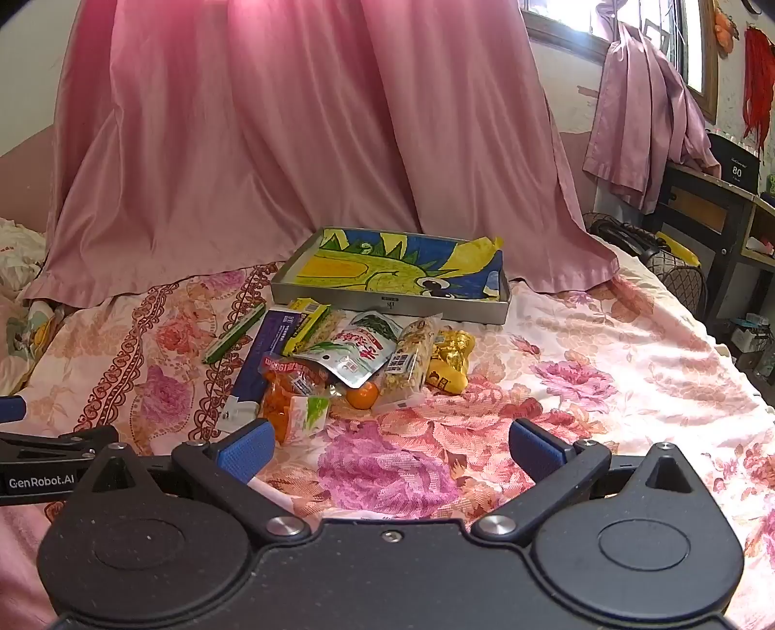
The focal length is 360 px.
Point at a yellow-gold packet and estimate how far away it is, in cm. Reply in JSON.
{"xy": [451, 361], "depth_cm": 42.6}
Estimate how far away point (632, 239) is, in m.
0.659
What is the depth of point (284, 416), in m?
0.314
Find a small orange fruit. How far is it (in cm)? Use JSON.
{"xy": [364, 395], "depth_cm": 37.4}
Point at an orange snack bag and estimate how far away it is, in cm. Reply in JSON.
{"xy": [286, 402], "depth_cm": 31.5}
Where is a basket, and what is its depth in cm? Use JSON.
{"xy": [678, 276], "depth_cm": 55.3}
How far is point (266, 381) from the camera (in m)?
0.379
